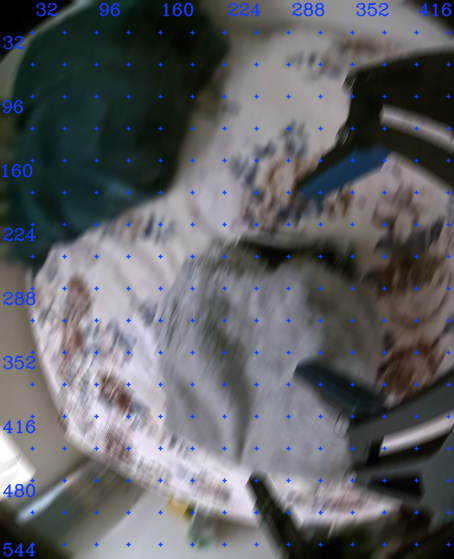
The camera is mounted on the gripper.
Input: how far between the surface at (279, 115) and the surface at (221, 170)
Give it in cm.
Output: 12.9
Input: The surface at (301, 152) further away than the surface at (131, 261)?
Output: no
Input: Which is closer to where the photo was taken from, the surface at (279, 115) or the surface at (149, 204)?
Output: surface at (279, 115)
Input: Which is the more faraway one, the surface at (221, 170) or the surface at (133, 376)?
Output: surface at (133, 376)
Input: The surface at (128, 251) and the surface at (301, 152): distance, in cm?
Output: 32.2
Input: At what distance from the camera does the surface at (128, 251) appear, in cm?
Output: 34.6
